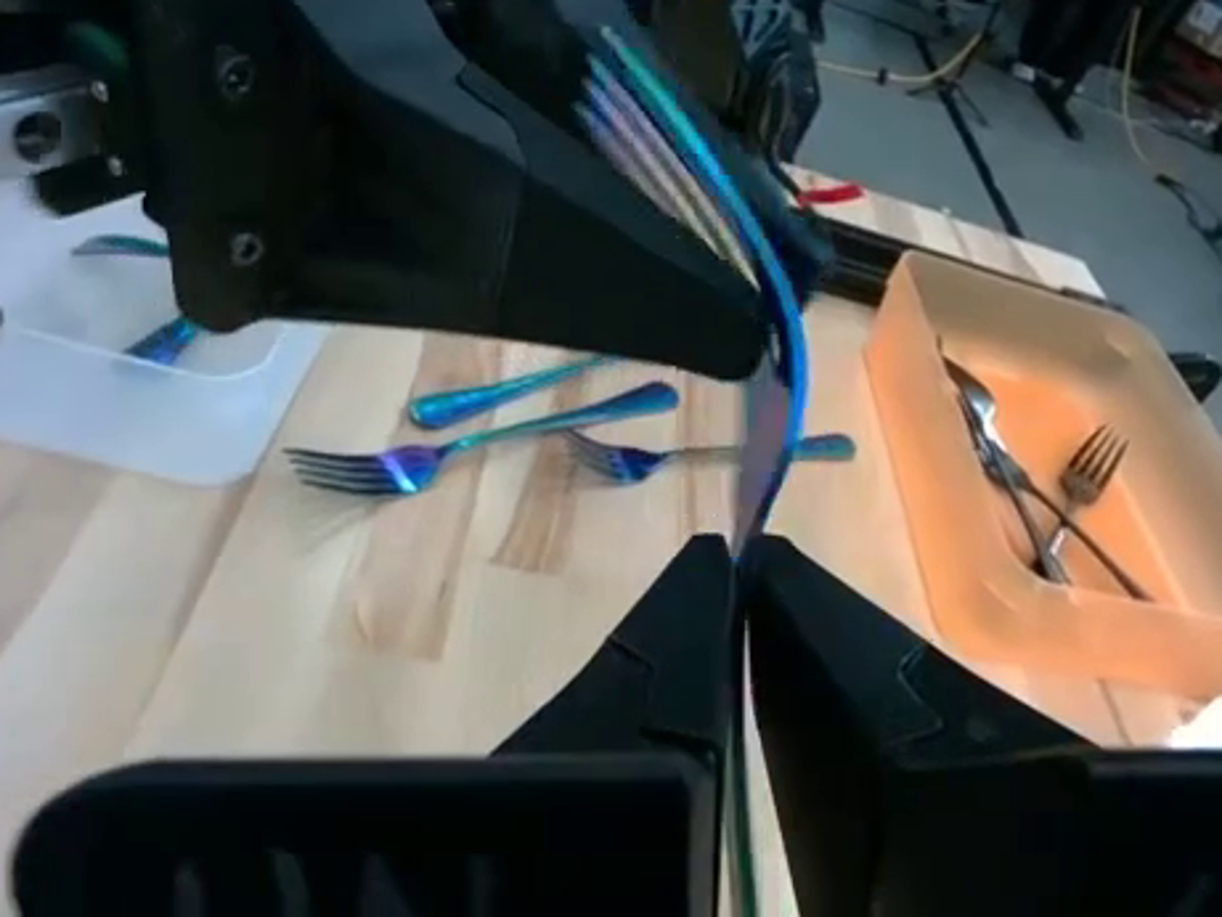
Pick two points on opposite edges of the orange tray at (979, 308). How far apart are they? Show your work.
Real span ≈ 28.0 cm
Edge pixels: (899, 266), (1188, 697)
Span in pixels = √((1188 − 899)² + (697 − 266)²) = 519 px
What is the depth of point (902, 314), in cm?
51.9
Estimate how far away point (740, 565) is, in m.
0.097
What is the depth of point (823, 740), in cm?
7.3
